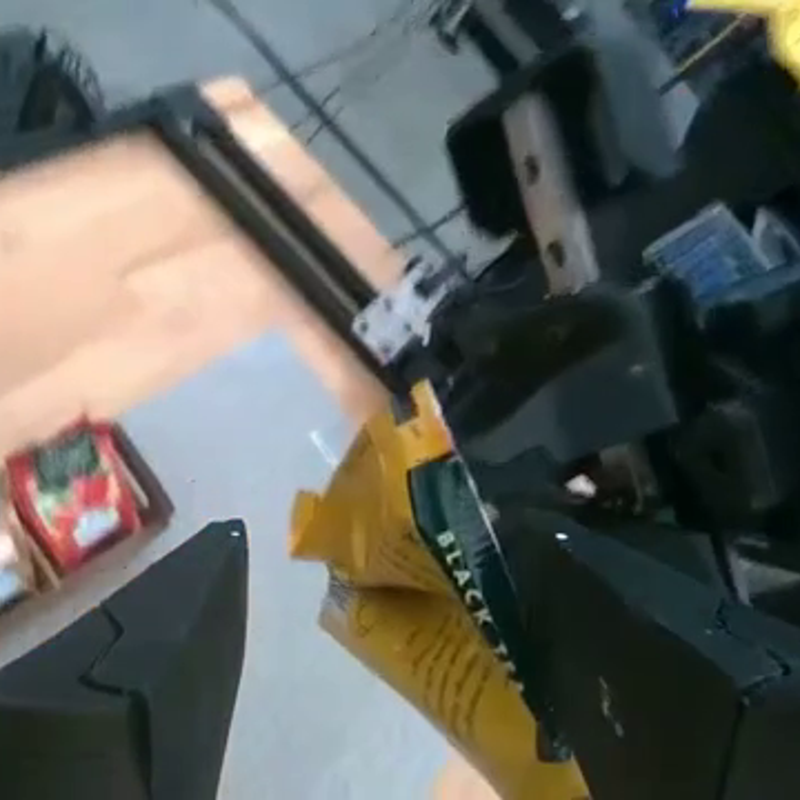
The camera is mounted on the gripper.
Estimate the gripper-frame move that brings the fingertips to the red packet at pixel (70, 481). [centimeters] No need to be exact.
Left: 15cm; down: 13cm; forward: 29cm
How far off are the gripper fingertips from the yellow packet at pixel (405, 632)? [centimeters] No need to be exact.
2cm
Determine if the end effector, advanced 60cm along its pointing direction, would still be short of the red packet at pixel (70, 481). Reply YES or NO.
NO
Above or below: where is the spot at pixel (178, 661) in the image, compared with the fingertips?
Below
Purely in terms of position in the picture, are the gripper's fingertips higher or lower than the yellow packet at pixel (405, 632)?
Higher
